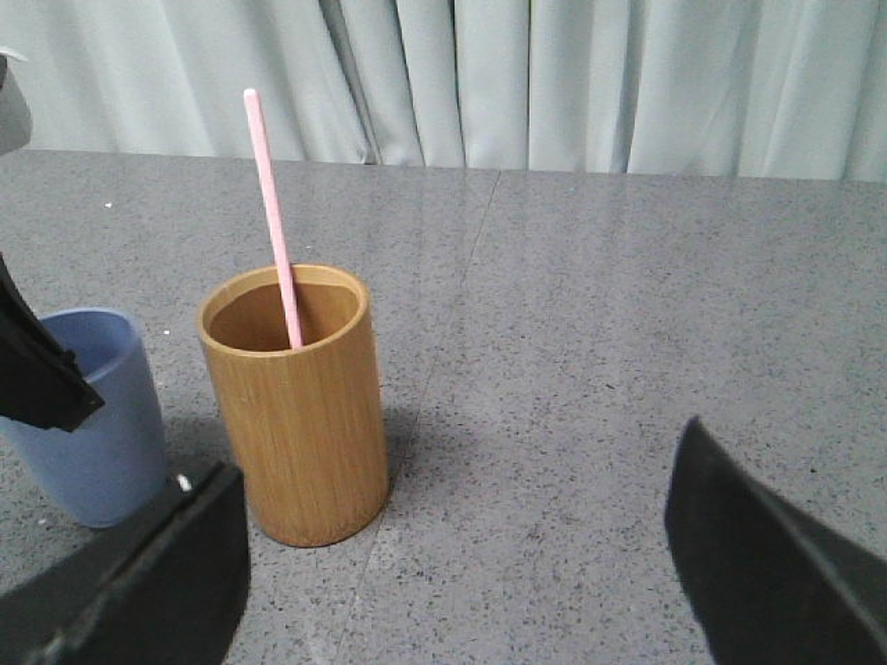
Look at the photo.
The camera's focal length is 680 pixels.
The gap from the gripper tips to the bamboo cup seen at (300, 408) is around 21 cm.
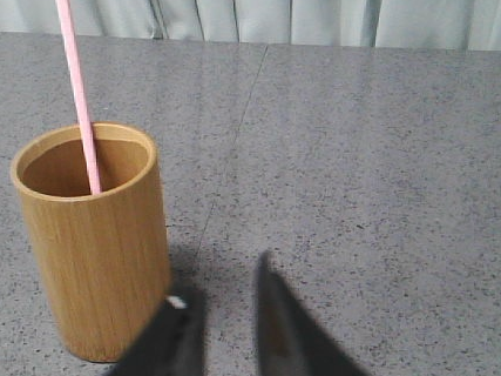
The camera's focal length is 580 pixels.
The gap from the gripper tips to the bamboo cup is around 21 cm.
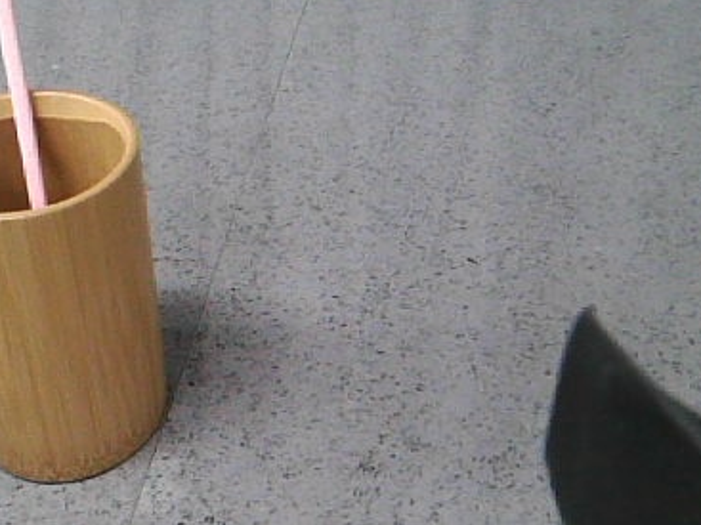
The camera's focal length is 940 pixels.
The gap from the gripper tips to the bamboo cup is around 21 cm.
